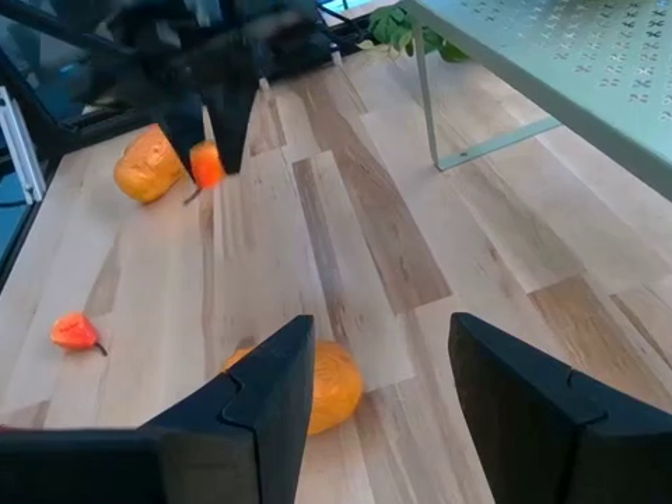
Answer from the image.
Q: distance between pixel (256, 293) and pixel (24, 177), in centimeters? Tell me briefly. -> The Euclidean distance from pixel (256, 293) to pixel (24, 177) measures 41.9 cm.
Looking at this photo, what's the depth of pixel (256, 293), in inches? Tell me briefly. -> Along the camera's viewing axis, pixel (256, 293) is 14.5 in out.
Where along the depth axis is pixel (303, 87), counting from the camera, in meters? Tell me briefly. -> Pixel (303, 87) sits 0.608 m from the camera.
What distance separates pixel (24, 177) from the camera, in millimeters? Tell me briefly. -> The range from the camera to pixel (24, 177) is 586 mm.
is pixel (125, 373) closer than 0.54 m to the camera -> yep
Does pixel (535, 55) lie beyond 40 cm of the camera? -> nope
